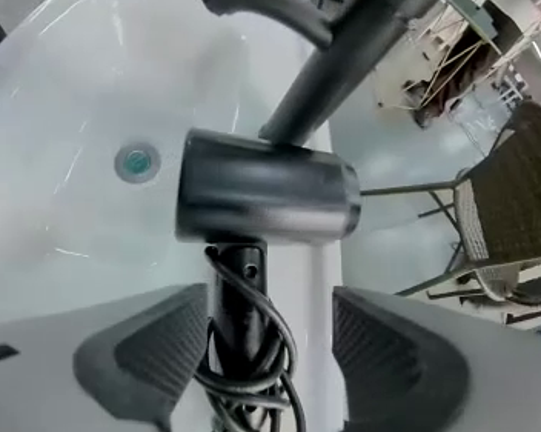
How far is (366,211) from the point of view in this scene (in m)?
0.962

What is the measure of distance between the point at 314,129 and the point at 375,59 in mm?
76

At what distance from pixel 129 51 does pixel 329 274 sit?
32.1 cm

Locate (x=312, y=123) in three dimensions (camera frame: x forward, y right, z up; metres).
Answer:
(0.174, 0.034, 0.073)

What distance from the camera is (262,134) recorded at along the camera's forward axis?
21.7cm

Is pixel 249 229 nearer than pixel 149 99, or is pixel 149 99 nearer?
pixel 249 229

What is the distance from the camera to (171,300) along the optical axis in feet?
0.318

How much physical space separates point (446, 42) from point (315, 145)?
13.601 feet

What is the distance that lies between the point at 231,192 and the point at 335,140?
1.012 meters

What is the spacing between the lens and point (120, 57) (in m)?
0.197

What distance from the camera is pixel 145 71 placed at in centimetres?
20.7

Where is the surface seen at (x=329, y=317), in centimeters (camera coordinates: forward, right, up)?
(19.2, 5.0, -8.7)

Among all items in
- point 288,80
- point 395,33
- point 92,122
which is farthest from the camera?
point 288,80

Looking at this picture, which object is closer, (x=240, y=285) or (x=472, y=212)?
(x=240, y=285)

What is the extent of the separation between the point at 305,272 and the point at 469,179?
61.0 centimetres

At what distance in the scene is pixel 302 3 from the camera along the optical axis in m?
0.103

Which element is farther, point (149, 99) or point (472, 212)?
point (472, 212)

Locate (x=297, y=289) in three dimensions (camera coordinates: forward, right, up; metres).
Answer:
(0.191, 0.022, -0.061)

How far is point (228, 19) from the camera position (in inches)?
10.22

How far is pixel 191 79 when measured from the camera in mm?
220

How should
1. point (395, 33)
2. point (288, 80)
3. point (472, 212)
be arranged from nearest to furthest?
point (395, 33) → point (288, 80) → point (472, 212)

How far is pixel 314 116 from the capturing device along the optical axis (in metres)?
0.166

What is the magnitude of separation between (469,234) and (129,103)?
2.400 feet
